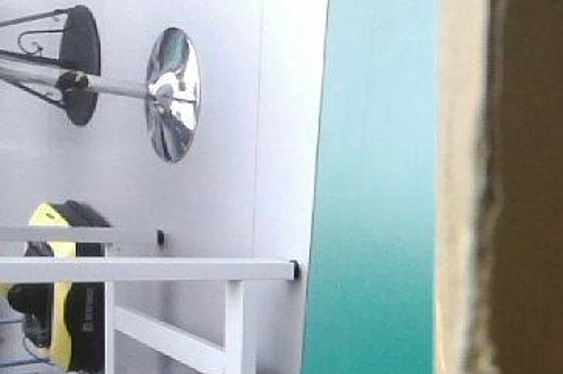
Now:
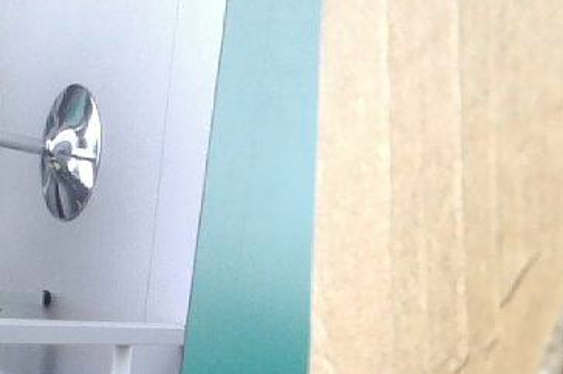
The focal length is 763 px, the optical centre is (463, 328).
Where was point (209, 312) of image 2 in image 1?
[344, 240]
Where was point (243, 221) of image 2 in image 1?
[374, 148]
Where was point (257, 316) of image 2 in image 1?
[392, 241]
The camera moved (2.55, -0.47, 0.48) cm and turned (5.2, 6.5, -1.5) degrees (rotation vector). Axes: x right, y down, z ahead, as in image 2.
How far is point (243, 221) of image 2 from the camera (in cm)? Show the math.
In image 1: (374, 148)
Lens distortion: small
Without the rotation = (374, 148) rotated by (-5.2, -6.5, 1.5) degrees = (291, 214)
Parallax in x = 291 − 243 = 48 px
Pixels from centre = 291 − 463 = -172 px
Depth = (focal length × move right − pixels from centre × move ahead) ÷ parallax = (763 × 2.55 − (-172) × 0.48) ÷ 48 = (1945.65 − (-82.56)) ÷ 48 = 2028.21 ÷ 48 = 42.3 cm
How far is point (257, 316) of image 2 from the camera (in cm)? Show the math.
In image 1: (392, 241)
Lens distortion: small
Without the rotation = (392, 241) rotated by (-5.2, -6.5, 1.5) degrees = (306, 307)
Parallax in x = 306 − 257 = 49 px
Pixels from centre = 306 − 463 = -157 px
Depth = (focal length × move right − pixels from centre × move ahead) ÷ parallax = (763 × 2.55 − (-157) × 0.48) ÷ 49 = (1945.65 − (-75.36)) ÷ 49 = 2021.01 ÷ 49 = 41.2 cm
